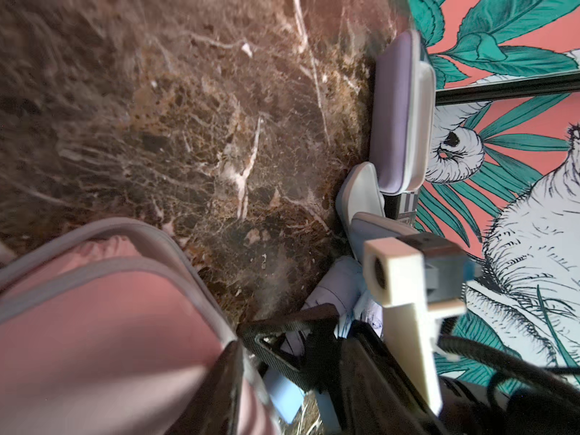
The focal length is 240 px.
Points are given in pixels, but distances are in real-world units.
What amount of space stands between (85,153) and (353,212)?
0.780 ft

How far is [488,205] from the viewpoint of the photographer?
2.140ft

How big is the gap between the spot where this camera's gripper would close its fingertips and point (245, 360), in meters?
0.12

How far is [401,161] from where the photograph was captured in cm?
28.6

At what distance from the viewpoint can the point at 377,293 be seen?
0.14 m

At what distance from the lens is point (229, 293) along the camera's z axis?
178mm

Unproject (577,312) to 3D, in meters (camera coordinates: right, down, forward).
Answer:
(0.633, 0.195, 0.546)

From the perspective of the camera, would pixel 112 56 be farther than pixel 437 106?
No

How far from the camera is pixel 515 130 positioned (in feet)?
2.07

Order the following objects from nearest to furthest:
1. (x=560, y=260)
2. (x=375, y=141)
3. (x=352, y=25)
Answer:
(x=352, y=25) < (x=375, y=141) < (x=560, y=260)

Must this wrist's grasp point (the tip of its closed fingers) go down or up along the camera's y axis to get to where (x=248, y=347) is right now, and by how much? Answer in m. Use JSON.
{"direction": "down", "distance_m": 0.046}

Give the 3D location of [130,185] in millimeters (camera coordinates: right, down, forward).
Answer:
(-78, -15, 118)

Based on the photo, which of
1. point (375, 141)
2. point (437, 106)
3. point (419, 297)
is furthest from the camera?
point (437, 106)

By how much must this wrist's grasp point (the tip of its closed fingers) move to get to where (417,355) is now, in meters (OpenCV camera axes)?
(0.071, 0.024, 0.042)

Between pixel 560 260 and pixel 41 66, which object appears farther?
pixel 560 260

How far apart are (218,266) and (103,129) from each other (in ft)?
0.32

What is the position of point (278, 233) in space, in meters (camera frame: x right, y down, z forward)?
(-0.011, 0.013, 0.213)

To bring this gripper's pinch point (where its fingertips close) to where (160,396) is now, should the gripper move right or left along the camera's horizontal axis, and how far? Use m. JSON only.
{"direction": "left", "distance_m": 0.042}

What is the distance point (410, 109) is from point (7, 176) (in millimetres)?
316

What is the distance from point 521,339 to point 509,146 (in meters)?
0.45

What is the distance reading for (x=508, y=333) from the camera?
61.0 centimetres

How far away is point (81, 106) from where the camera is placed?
10.0cm

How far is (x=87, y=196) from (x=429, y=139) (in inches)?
16.68

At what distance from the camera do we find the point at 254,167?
18.0cm

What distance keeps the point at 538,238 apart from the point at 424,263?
27.56 inches

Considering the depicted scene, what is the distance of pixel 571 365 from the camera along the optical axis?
1.790ft

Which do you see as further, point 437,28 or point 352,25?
point 437,28
